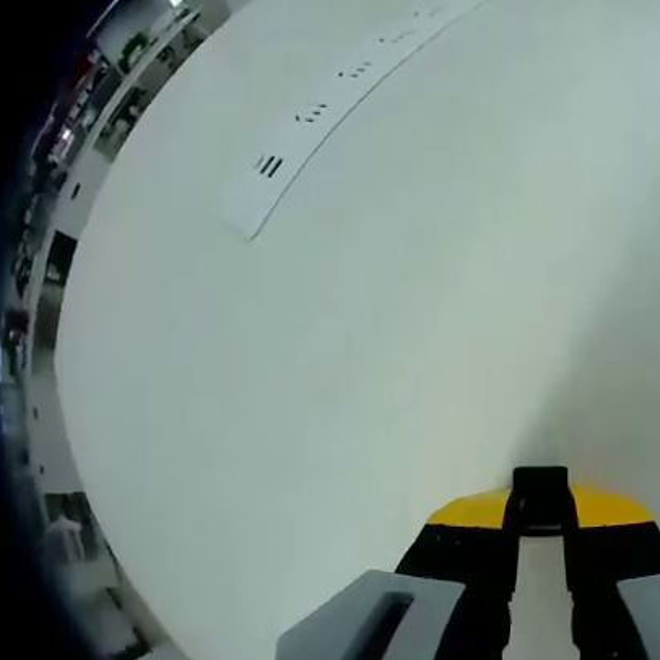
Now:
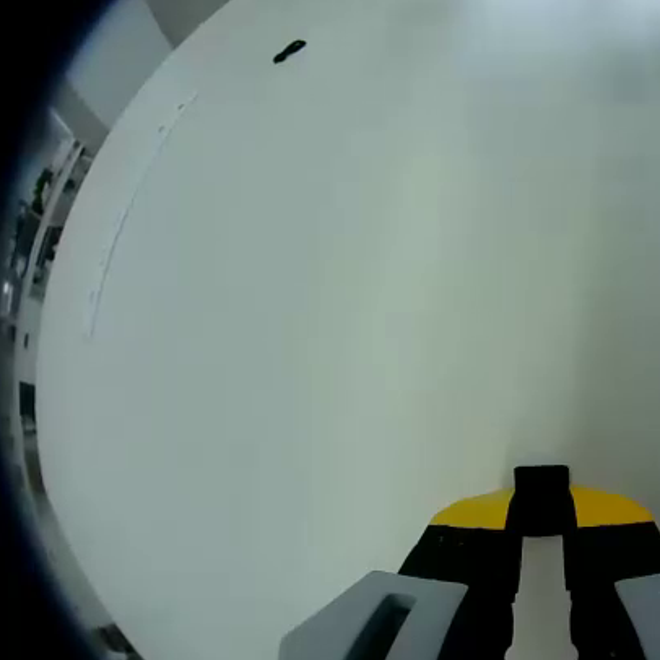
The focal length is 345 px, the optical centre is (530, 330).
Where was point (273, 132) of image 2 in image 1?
out of view
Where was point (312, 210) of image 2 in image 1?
out of view
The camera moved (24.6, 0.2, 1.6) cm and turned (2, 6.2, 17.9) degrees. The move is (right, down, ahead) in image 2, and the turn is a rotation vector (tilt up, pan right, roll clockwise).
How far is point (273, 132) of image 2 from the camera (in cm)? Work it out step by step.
Match in image 1: out of view, so can't triangulate
Depth ≈ 15.4 cm
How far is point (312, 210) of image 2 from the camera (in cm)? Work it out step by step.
Match in image 1: out of view, so can't triangulate
Depth ≈ 14.2 cm
